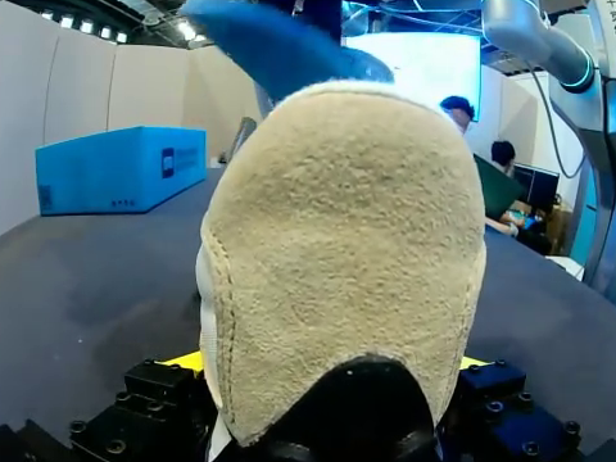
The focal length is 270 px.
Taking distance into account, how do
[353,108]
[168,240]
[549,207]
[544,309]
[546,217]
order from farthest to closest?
[546,217] → [549,207] → [168,240] → [544,309] → [353,108]

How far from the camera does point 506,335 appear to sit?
0.15 meters

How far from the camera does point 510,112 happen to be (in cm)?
194.3

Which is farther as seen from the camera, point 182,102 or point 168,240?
point 182,102

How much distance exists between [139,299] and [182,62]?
291.5 cm

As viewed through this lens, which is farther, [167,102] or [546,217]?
[167,102]

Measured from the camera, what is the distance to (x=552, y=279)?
0.24 meters

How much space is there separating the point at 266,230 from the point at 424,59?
81.56 inches

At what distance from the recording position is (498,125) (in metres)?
1.97

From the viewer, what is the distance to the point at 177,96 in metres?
2.28

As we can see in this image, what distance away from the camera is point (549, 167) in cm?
198.7

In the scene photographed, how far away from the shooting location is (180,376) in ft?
0.22

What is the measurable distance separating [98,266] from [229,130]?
96.86 inches

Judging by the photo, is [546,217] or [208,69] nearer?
[546,217]

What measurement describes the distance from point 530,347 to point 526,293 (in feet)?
0.33

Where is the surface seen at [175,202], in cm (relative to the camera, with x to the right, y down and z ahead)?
(-24.9, -5.6, 46.4)

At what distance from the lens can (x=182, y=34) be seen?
323.4cm

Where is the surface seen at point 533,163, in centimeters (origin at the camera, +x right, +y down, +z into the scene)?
(248.2, -80.6, 218.8)

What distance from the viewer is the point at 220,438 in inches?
2.44

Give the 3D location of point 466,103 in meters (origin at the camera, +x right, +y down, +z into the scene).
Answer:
(0.832, -0.704, 1.160)

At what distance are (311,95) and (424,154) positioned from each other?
27 mm

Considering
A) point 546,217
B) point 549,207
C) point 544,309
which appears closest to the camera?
point 544,309

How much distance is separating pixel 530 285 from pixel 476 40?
76.35 inches
